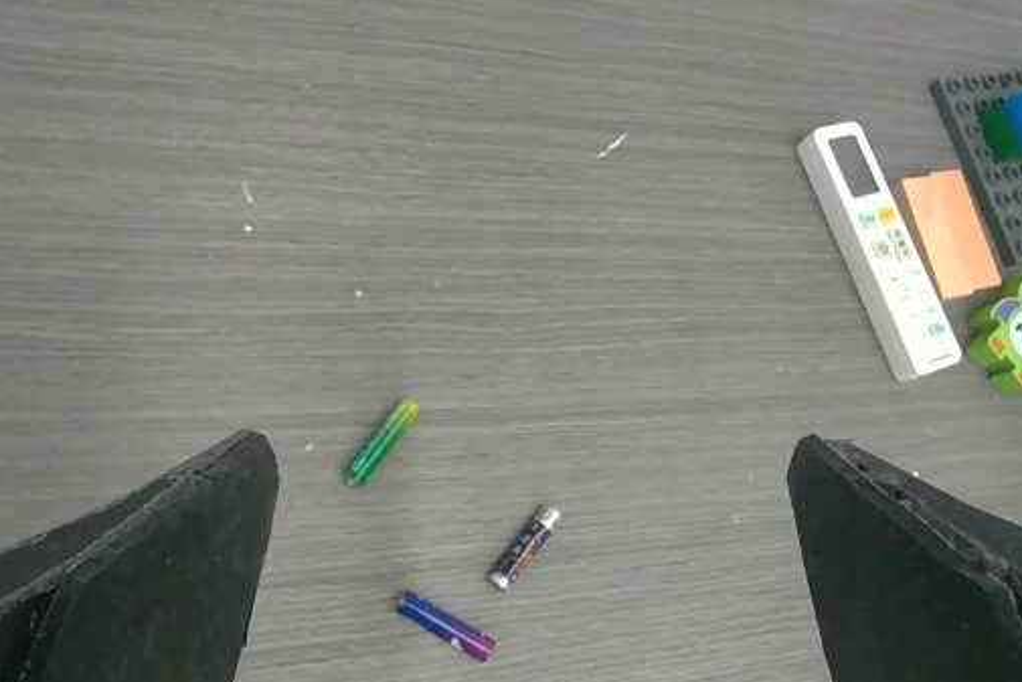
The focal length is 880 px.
Farther one, the green battery or the long white remote control?
Options: the long white remote control | the green battery
Answer: the long white remote control
how long the long white remote control in real life
Options: 29.0 cm | 7.6 cm | 3.9 cm | 14.9 cm
Answer: 14.9 cm
need width of the long white remote control
Options: 2.6 cm | 3.8 cm
Answer: 3.8 cm
